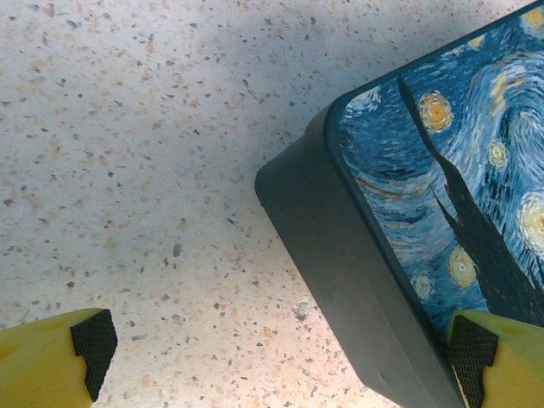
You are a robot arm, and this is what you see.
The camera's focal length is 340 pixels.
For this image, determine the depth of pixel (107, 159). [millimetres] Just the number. 139
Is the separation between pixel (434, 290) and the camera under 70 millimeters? nope
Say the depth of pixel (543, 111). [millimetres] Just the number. 123
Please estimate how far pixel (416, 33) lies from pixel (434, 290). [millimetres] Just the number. 180
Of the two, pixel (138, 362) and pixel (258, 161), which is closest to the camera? pixel (138, 362)
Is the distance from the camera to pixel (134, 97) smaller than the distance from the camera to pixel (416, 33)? yep
